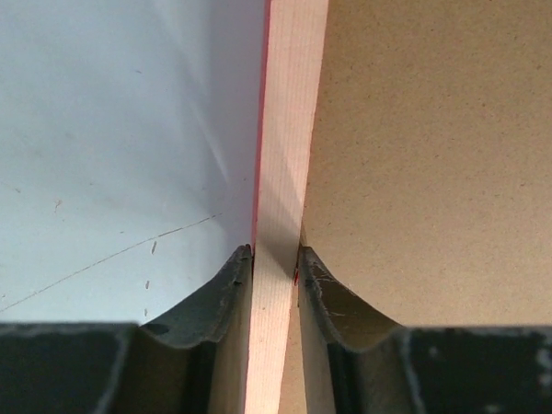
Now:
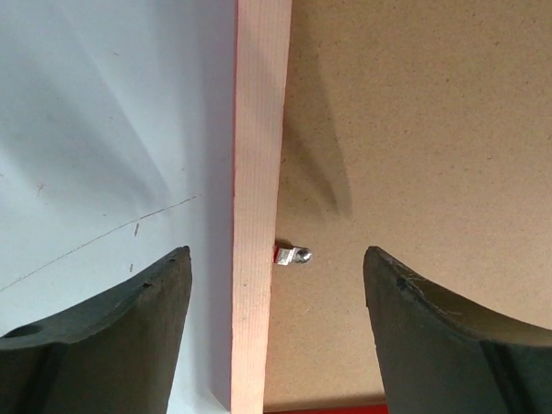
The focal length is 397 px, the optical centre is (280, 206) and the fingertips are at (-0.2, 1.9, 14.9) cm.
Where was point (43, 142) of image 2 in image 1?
[61, 158]
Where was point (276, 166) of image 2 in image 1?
[300, 190]
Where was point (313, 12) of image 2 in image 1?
[346, 33]
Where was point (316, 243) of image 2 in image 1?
[337, 266]
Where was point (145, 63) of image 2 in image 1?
[168, 81]
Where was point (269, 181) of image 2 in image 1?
[292, 204]
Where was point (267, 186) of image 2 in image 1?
[290, 209]
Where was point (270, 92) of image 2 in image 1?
[298, 118]
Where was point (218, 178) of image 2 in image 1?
[239, 199]
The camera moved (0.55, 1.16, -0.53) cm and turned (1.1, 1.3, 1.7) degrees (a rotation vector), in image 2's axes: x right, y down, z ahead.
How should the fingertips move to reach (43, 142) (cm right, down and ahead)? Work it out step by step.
Same point in image 1: (61, 158)
Lens distortion: small
Without the rotation = (61, 158) rotated by (-1.1, -1.3, -1.7) degrees = (48, 172)
Disparity in y = 172 - 142 = 30 px
Pixels from centre = 172 - 206 = -34 px
Depth = (focal length * move down - pixels from centre * move ahead) / disparity = (397 * 1.16 - (-34) * (-0.53)) / 30 = (460.52 - 18.02) / 30 = 442.5 / 30 = 14.8 cm
Right of the camera = (x - centre x) * depth / focal length = (43 - 280) * 14.8 / 397 = -8.8 cm
Down from the camera = (y - centre y) * depth / focal length = (142 - 206) * 14.8 / 397 = -2.4 cm
From the fingertips = (right, down, depth) - fingertips = (-8.8, -2.4, 14.8) - (-0.2, 1.9, 14.9) = (-8.6, -4.3, -0.1) cm
If I closed now, would that point be between the fingertips? no
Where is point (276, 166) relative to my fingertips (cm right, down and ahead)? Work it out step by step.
Same point in image 1: (300, 190)
Lens distortion: small
Without the rotation = (300, 190) rotated by (-1.1, -1.3, -1.7) degrees = (291, 197)
Disparity in y = 197 - 166 = 31 px
Pixels from centre = 197 - 206 = -9 px
Depth = (focal length * move down - pixels from centre * move ahead) / disparity = (397 * 1.16 - (-9) * (-0.53)) / 31 = (460.52 - 4.77) / 31 = 455.75 / 31 = 14.7 cm
Right of the camera = (x - centre x) * depth / focal length = (276 - 280) * 14.7 / 397 = -0.1 cm
Down from the camera = (y - centre y) * depth / focal length = (166 - 206) * 14.7 / 397 = -1.5 cm
From the fingertips = (right, down, depth) - fingertips = (-0.1, -1.5, 14.7) - (-0.2, 1.9, 14.9) = (0.1, -3.4, -0.2) cm
If I closed now, would that point be between the fingertips? no
